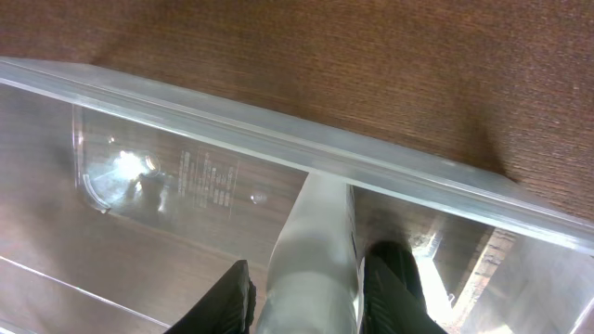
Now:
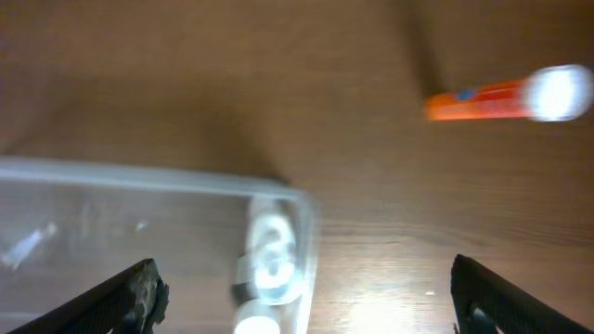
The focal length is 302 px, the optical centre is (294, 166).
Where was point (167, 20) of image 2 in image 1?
out of view
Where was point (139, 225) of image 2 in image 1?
[256, 198]
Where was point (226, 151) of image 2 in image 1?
[417, 107]
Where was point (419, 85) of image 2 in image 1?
out of view
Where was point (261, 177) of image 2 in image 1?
[467, 164]
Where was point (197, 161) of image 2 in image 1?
[360, 116]
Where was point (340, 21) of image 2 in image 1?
out of view
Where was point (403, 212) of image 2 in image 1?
out of view
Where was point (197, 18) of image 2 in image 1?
out of view
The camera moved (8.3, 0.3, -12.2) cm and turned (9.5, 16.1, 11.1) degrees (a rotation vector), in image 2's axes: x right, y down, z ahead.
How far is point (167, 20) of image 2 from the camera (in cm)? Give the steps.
In image 1: out of view, so can't triangulate
Depth by eye ≈ 28.4 cm
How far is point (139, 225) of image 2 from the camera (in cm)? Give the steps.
In image 1: (256, 198)
Lens distortion: small
Without the rotation = (256, 198) rotated by (-9.5, -16.1, -11.1) degrees = (175, 271)
Shift in y = 271 - 225 = 46 px
Pixels from centre = 271 - 166 = 105 px
Depth = (focal length * move down - pixels from centre * move ahead) / shift = (302 * 0.3 - 105 * (-12.2)) / 46 = (90.6 - (-1281)) / 46 = 1371.6 / 46 = 29.8 cm
